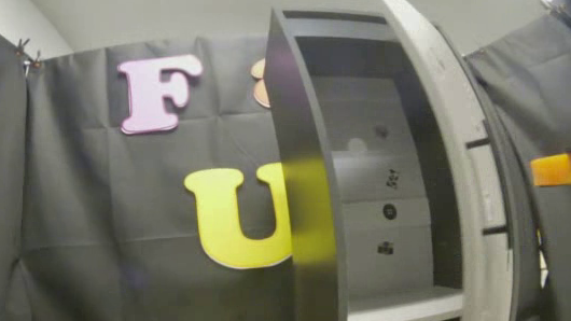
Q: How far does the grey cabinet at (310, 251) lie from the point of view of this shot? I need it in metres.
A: 0.641 metres
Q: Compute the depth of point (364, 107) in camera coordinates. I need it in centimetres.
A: 96.8 centimetres
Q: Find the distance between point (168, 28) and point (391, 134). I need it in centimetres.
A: 218.2 centimetres
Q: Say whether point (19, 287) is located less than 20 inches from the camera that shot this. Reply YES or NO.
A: NO
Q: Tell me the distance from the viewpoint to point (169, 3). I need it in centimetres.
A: 221.3 centimetres
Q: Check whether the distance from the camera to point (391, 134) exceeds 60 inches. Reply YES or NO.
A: NO
